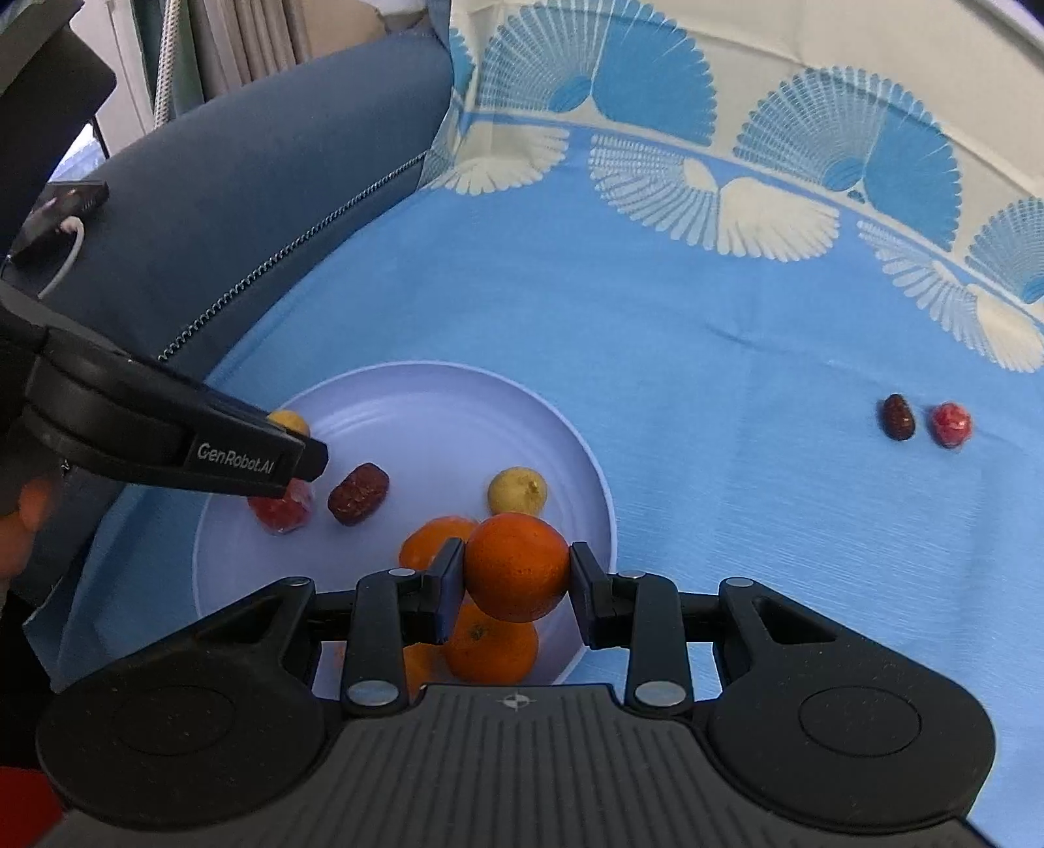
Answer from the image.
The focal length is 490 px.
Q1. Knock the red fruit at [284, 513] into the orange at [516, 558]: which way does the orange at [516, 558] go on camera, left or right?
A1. Right.

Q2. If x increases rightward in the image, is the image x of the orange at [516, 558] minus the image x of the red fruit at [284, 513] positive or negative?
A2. Positive.

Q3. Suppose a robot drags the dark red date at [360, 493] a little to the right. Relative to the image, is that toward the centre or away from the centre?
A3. Toward the centre.

